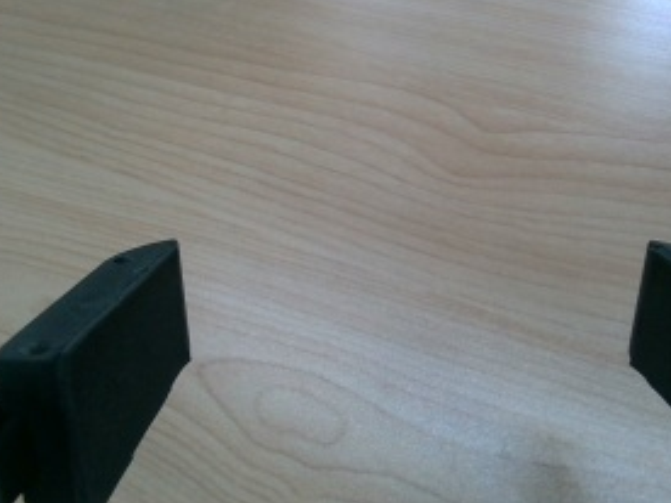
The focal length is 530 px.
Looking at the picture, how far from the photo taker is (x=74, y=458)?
0.066m

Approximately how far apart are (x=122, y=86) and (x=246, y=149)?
0.256ft

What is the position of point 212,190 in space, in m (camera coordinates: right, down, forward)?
(-0.044, -0.022, 0.192)

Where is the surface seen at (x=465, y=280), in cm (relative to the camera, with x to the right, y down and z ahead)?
(3.9, 0.9, 15.7)

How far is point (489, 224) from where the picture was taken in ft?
0.549

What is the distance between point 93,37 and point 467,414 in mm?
252

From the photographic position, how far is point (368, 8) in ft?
0.823

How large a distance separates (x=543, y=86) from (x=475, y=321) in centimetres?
10.9

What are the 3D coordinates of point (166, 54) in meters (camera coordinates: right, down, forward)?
(-0.079, -0.092, 0.248)

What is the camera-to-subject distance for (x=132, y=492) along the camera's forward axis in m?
0.135

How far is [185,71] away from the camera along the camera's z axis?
9.38 inches

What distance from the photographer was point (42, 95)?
241 millimetres

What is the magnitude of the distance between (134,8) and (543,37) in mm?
207

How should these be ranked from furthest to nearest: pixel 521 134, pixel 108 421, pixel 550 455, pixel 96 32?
pixel 96 32 > pixel 521 134 > pixel 550 455 > pixel 108 421

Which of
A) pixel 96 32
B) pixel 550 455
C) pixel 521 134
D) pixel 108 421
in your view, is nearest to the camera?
pixel 108 421

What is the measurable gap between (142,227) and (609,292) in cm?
15.2

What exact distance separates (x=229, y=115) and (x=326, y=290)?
9.6 centimetres

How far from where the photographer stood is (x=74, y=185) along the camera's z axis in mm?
203

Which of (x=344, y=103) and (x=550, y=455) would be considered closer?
(x=550, y=455)

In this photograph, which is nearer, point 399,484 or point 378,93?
point 399,484

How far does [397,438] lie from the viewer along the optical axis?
0.439ft

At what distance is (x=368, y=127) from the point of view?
202mm
